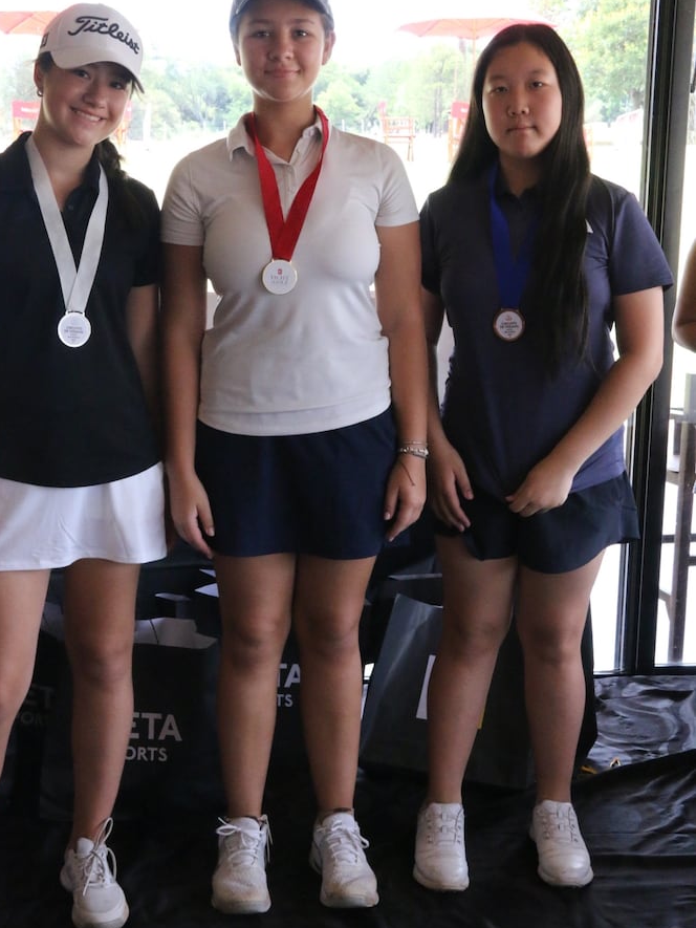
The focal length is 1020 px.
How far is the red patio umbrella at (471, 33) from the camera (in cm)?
271.1
